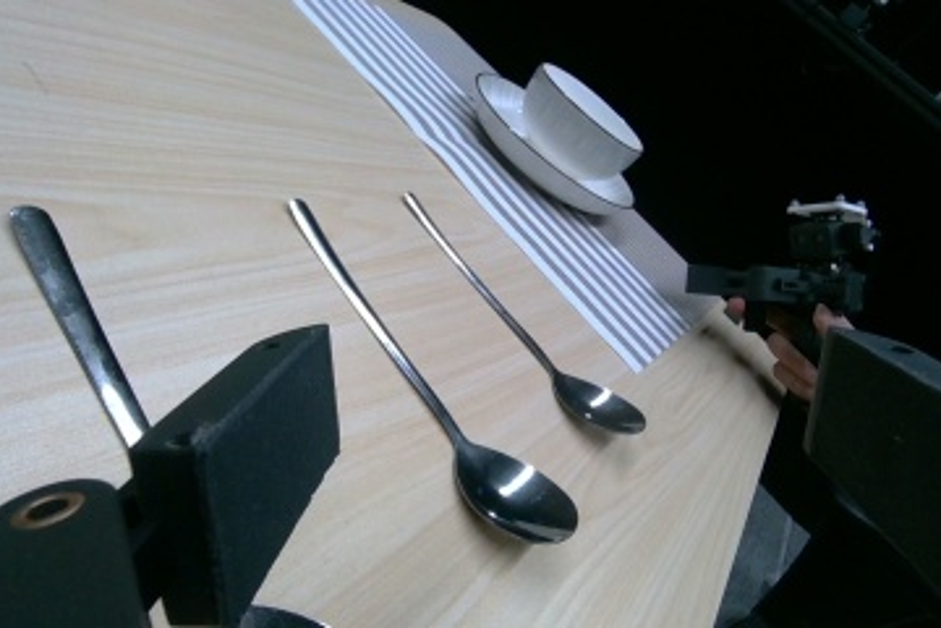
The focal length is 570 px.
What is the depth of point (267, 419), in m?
0.067
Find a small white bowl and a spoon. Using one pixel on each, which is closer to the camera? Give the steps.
Small white bowl: pixel (581, 137), depth ~ 47.0 cm
Spoon: pixel (513, 495), depth ~ 20.1 cm
Comparison: 20.1 < 47.0
Closer to the camera: spoon
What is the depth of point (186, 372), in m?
0.168
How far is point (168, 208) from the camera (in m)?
0.209
